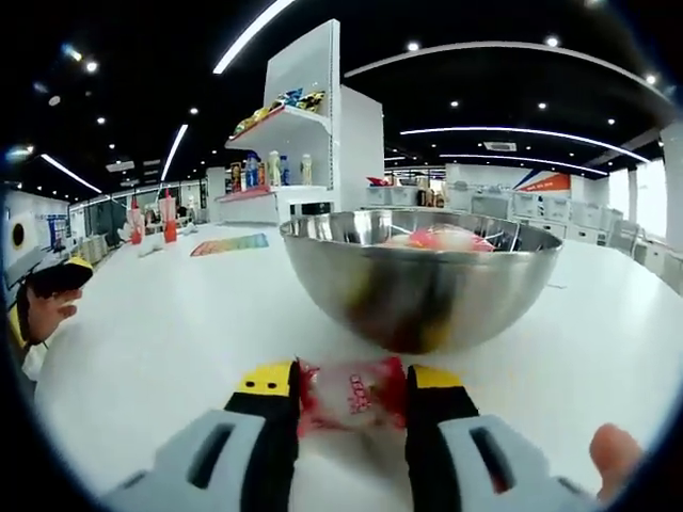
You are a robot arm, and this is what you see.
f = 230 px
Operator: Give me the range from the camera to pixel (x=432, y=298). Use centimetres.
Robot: 7.7
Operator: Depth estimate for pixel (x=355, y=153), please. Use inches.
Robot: 112.7
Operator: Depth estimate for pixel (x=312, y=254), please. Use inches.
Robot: 3.7
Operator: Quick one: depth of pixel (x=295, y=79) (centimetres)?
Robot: 108.4
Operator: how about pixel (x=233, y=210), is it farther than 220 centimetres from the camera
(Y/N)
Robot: N.
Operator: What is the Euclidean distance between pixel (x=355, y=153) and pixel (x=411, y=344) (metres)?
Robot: 3.129
